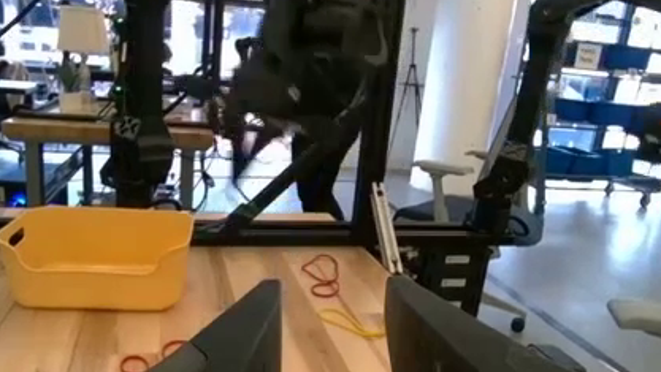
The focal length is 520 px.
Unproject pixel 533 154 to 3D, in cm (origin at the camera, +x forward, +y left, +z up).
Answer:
(87.8, -33.4, 5.1)

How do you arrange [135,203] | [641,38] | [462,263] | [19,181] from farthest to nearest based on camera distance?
[641,38], [19,181], [462,263], [135,203]

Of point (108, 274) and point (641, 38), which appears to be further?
point (641, 38)

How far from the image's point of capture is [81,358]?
45.1 cm

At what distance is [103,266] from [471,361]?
66.4 cm

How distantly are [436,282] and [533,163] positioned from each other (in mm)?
257

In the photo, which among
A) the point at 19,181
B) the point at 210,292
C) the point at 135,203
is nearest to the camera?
the point at 210,292

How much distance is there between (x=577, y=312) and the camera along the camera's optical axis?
2.84m

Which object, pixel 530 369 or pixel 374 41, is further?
pixel 374 41

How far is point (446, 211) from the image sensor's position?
2.22 metres

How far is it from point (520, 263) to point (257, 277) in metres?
3.15

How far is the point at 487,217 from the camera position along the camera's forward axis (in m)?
0.93

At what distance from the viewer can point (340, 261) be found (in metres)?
0.77

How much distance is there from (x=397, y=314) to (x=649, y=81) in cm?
563.9

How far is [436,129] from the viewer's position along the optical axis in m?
4.15

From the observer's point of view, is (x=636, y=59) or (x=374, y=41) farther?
(x=636, y=59)

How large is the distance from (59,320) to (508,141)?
0.73 metres

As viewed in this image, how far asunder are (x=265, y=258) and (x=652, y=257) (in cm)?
399.7

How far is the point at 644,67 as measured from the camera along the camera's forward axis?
190.74 inches

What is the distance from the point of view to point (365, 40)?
512 millimetres

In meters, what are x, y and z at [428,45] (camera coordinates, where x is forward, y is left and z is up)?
(4.385, -0.804, 1.163)

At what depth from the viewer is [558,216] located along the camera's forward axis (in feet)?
15.57

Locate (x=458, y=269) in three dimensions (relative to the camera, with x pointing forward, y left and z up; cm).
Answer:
(91.0, -22.3, -14.8)
